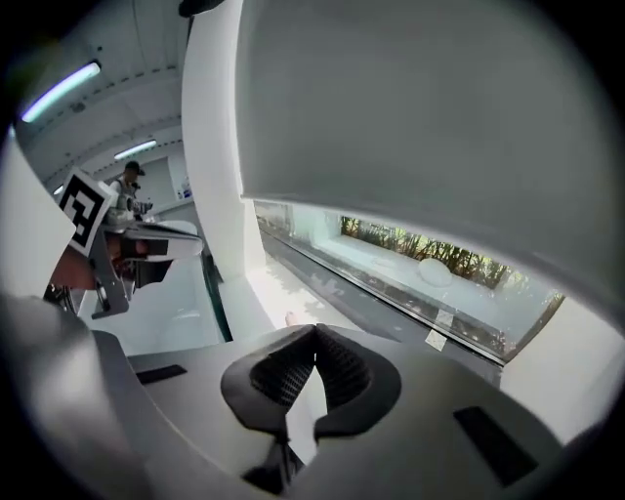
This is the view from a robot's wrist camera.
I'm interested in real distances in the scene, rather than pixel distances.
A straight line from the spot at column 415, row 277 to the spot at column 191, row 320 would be 0.81 m long.
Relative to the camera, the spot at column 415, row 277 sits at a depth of 0.48 m.
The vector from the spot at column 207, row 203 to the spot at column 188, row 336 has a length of 0.45 m.
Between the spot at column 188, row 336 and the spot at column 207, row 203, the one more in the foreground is the spot at column 188, row 336.
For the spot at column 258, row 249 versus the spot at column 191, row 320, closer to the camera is the spot at column 191, row 320.
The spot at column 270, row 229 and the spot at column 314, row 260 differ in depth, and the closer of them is the spot at column 314, row 260.
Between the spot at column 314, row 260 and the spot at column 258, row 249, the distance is 0.26 m.
